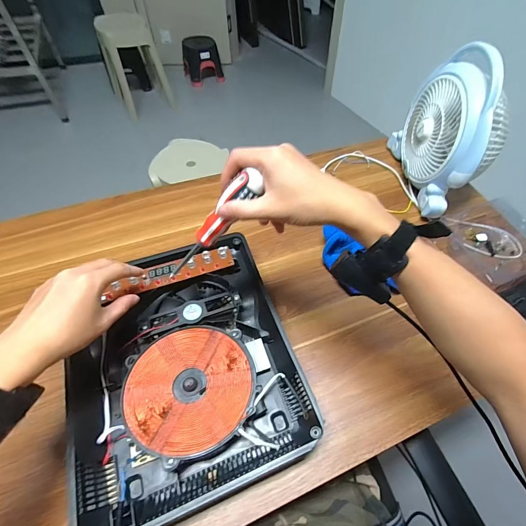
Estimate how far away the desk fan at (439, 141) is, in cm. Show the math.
Edge pixels: (503, 61), (401, 168)
Actual size: about 28.9 cm
Size in the image = sqrt((503 - 401)^2 + (168 - 61)^2) = 148 px
Focal length: about 320 px
Distance = focal length * actual size / size in the image = 320 * 28.9 / 148 = 62.5 cm
